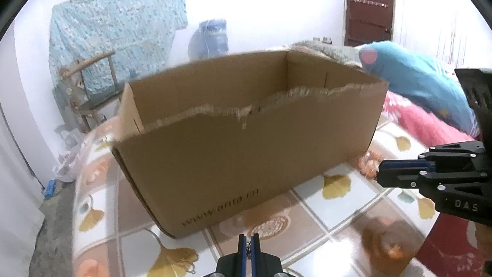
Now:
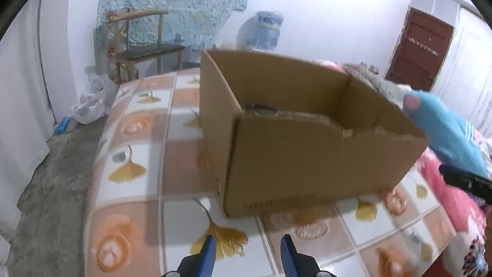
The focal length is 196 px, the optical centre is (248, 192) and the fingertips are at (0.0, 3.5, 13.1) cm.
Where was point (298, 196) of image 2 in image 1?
[240, 197]
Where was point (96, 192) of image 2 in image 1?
[72, 245]
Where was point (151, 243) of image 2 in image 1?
out of view
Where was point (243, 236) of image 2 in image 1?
[192, 253]
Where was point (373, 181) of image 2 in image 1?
[333, 150]
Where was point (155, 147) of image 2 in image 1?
[110, 189]
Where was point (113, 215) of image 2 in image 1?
[84, 262]
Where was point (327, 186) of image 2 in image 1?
[264, 175]
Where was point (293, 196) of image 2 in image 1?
[233, 198]
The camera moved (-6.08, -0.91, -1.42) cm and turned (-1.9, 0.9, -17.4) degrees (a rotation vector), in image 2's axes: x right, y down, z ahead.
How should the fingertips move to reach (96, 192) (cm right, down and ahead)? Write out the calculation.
In image 1: (72, 245)
Lens distortion: too large to triangulate
Depth by eye: about 18.0 cm
Right of the camera: about -18.0 cm
Down from the camera: about -0.1 cm
Offset = (right, down, depth) - fingertips = (-18.0, -0.1, 18.0) - (0.0, 3.5, 13.1) = (-18.0, -3.6, 4.9) cm
Between the fingers? no
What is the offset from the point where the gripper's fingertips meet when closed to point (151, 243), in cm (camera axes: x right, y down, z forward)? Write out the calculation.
In image 1: out of view, so can't triangulate
Depth by eye: about 15.6 cm
Right of the camera: about -8.7 cm
Down from the camera: about 4.5 cm
Offset = (right, down, depth) - fingertips = (-8.7, 4.5, 15.6) - (0.0, 3.5, 13.1) = (-8.7, 1.0, 2.5) cm
Between the fingers? no
